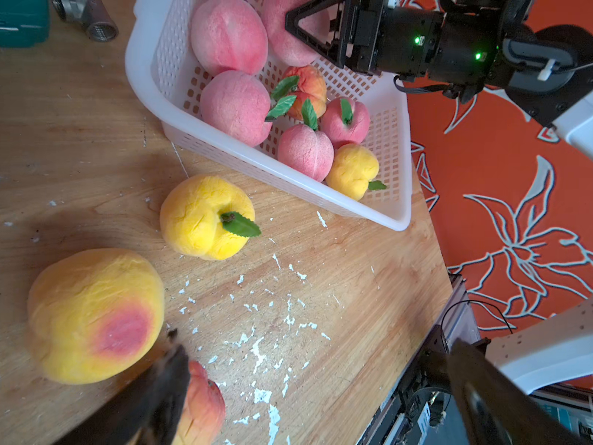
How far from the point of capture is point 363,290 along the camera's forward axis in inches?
16.44

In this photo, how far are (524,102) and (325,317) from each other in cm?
32.1

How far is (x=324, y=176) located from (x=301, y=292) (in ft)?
0.484

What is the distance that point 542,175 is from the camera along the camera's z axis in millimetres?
507

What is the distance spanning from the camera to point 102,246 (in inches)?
8.79

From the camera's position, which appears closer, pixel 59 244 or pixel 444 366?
pixel 444 366

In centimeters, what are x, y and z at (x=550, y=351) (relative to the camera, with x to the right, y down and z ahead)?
(34.5, 16.4, 32.2)

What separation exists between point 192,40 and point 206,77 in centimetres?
4.5

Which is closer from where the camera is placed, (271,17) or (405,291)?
(271,17)

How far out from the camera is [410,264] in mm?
526

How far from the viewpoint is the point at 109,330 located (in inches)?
6.29

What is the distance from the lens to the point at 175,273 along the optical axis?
9.95 inches

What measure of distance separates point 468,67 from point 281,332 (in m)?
0.337

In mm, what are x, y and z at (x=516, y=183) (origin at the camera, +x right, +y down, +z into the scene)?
(510, -84, 543)

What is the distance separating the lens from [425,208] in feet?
2.021

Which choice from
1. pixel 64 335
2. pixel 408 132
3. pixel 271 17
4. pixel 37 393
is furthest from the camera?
pixel 408 132

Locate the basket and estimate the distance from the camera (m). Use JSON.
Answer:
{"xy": [132, 62], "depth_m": 0.163}

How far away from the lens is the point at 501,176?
56.1 centimetres
